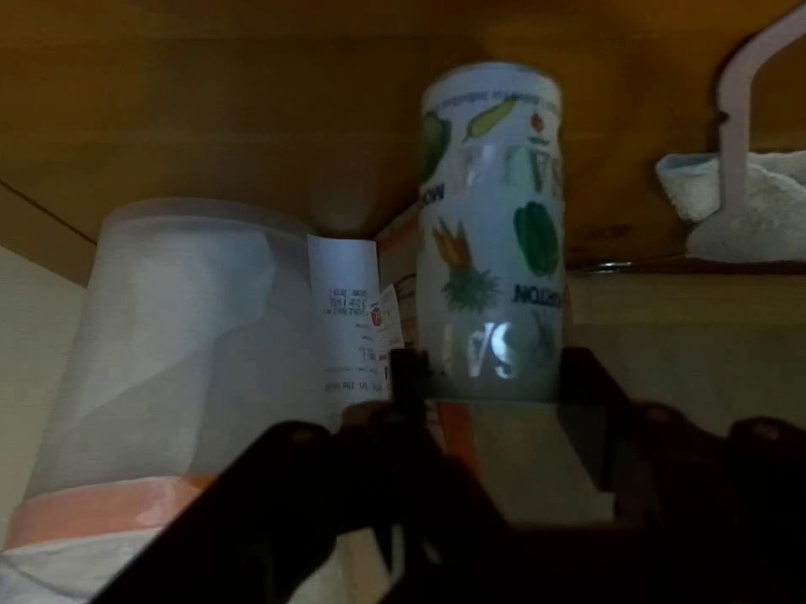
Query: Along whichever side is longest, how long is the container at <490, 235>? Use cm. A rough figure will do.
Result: approx. 9 centimeters
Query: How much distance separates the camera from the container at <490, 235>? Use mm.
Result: approx. 157 millimeters
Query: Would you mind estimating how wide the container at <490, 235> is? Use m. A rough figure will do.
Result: approx. 0.04 meters
